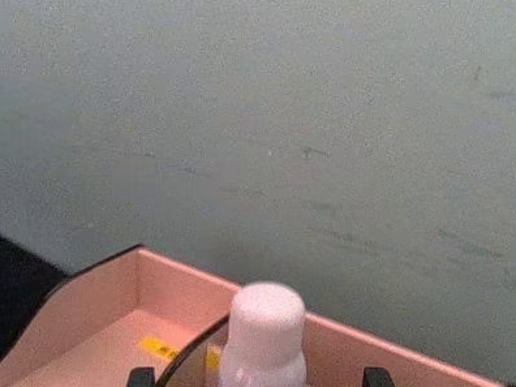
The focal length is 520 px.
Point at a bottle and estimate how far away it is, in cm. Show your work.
Pixel: (262, 360)
Opposite edges: (219, 380), (304, 386)
Span in pixels = √((304 − 219)² + (386 − 380)²) = 85 px
True span ≈ 4.1 cm
Depth = focal length × true span / span in pixels = 520 × 4.1 / 85 = 25.1 cm
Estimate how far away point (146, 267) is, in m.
0.405
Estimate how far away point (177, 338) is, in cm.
39.0
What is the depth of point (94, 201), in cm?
57.2
